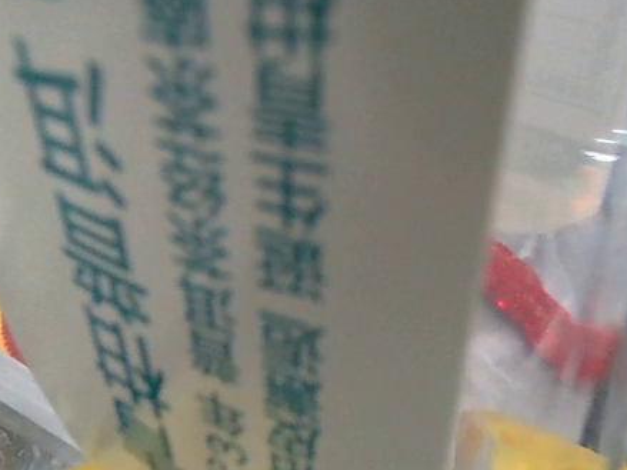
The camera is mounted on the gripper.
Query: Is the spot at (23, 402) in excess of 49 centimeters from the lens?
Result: No
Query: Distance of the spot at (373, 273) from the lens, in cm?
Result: 5 centimeters
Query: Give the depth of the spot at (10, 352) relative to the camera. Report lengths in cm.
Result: 20 centimeters
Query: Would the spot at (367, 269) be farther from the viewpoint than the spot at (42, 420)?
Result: No
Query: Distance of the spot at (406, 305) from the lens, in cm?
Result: 5 centimeters
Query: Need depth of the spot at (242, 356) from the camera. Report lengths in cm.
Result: 5 centimeters
